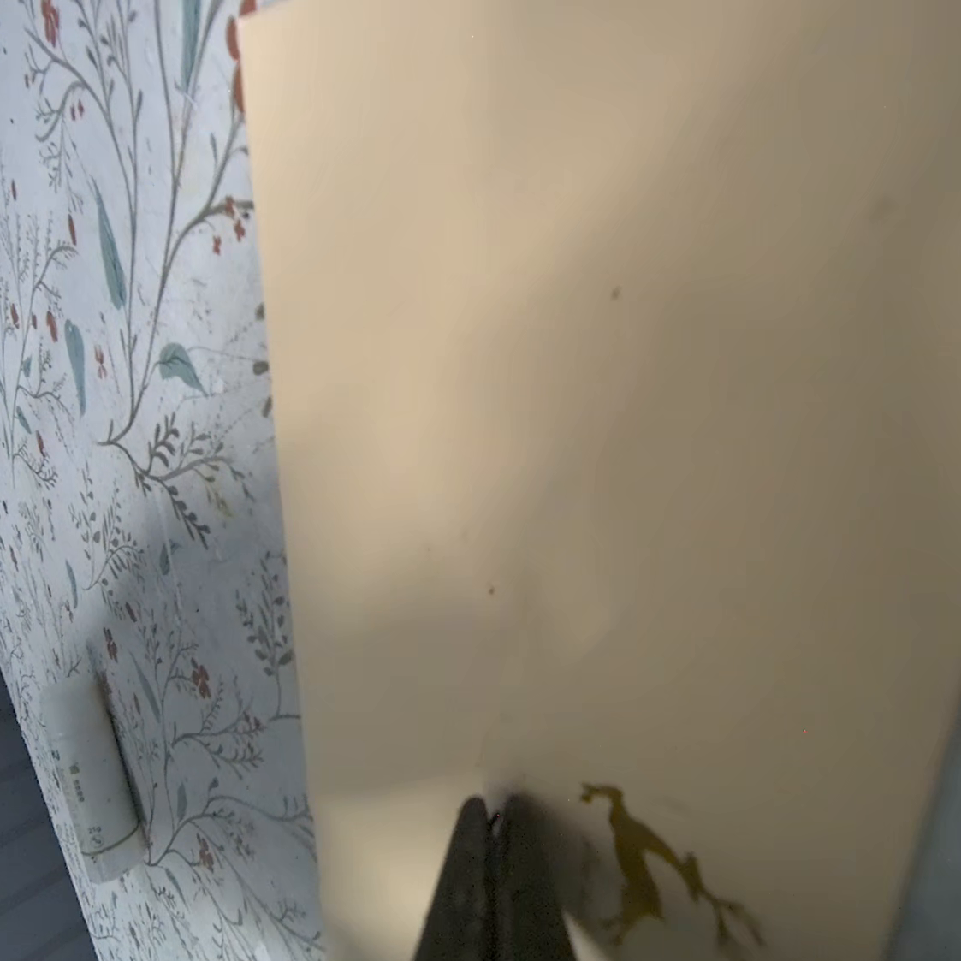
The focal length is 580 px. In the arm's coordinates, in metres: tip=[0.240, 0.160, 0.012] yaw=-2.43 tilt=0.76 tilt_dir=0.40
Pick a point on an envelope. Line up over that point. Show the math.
Envelope: pixel (639, 400)
Spot straight below the gripper: (508, 813)
Gap right in the picture ≈ 0.021 m
Gap up in the picture ≈ 0.065 m
Picture right, in the arm's axes = (cos(yaw), sin(yaw)) = (cos(-2.43), sin(-2.43)) = (-0.757, -0.653)
Picture up, in the arm's axes = (-sin(yaw), cos(yaw)) = (0.653, -0.757)
Move = gap right × picture right + gap up × picture up = 0.021 × (-0.757, -0.653) + 0.065 × (0.653, -0.757) = (0.027, -0.063) m
Goal = tip + move = (0.240, 0.160) + (0.027, -0.063) = (0.267, 0.097) m
Length of the move = √(0.027² + (-0.063)²) = 0.069 m
Lined up to begin with (within 0.02 m)? 0.069 ≥ 0.02, so no
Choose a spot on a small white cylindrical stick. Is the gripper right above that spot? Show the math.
Small white cylindrical stick: pixel (97, 781)
Spot straight below the gripper: (508, 813)
Gap right in the picture ≈ -0.253 m
Gap up in the picture ≈ -0.123 m (measured parallel to the ground, though from here the point appears above the landing spot)
Picture right, in the arm's axes = (cos(yaw), sin(yaw)) = (cos(-2.43), sin(-2.43)) = (-0.757, -0.653)
Picture up, in the arm's axes = (-sin(yaw), cos(yaw)) = (0.653, -0.757)
Move = gap right × picture right + gap up × picture up = -0.253 × (-0.757, -0.653) + (-0.123) × (0.653, -0.757) = (0.111, 0.258) m
Goal = tip + move = (0.240, 0.160) + (0.111, 0.258) = (0.351, 0.418) m
Length of the move = √(0.111² + 0.258²) = 0.281 m
Lined up (within 0.02 m)? 0.281 ≥ 0.02, so no
